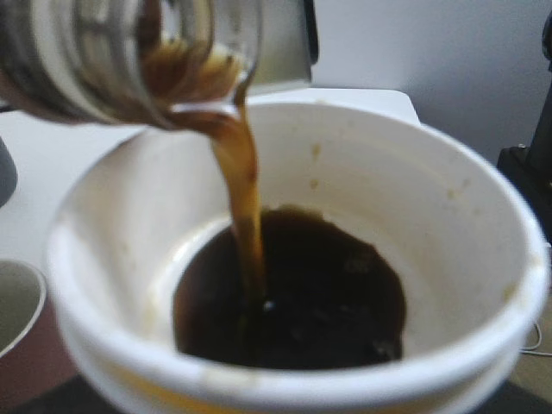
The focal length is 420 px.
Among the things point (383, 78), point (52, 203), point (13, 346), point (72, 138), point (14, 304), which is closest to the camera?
point (13, 346)

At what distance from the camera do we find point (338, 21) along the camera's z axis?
61.1 cm

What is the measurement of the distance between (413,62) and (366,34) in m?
0.084

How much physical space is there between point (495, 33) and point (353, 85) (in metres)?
0.207

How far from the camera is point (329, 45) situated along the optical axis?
0.631 meters

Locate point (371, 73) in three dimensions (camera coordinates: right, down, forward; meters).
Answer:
(0.146, -0.181, 0.651)

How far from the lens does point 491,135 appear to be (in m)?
0.696

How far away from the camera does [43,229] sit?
38.2 cm

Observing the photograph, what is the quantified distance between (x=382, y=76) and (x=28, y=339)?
591 millimetres

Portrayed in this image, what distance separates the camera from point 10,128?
21.15 inches

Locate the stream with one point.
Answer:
[243,203]

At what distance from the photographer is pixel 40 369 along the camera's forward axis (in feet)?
0.630

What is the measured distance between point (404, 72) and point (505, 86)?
0.155 m

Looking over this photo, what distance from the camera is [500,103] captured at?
0.664m

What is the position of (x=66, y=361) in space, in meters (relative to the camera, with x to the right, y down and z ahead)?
(-0.101, 0.082, 0.208)

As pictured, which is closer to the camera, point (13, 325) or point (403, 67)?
point (13, 325)

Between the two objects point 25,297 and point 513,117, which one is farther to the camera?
point 513,117

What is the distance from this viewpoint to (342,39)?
624 mm
